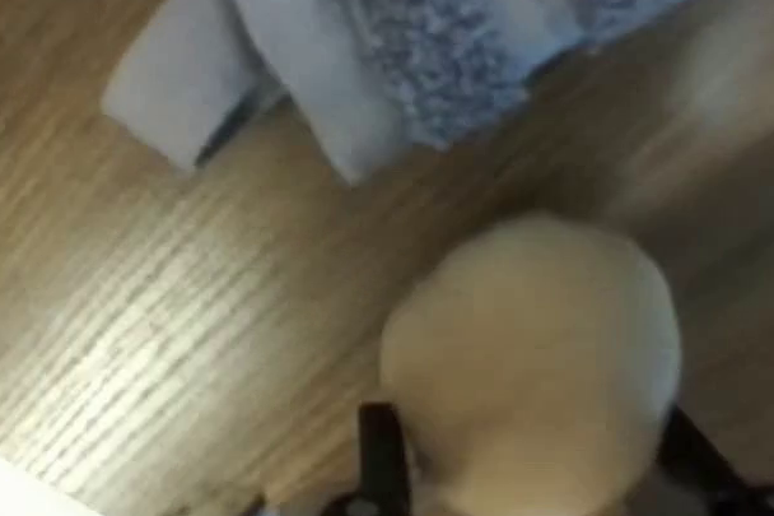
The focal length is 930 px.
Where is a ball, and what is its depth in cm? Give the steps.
Pixel: (532, 371)
Edge pixels: (385, 324), (667, 421)
Size in pixels = sqrt((667 - 385)**2 + (421 - 324)**2) = 298 px
Real size ~ 5.0 cm
Depth = focal length * real size / size in pixels = 930 * 5.0 / 298 = 15.6 cm
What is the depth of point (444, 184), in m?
0.16
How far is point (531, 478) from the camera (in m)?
0.15
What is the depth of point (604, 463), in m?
0.14
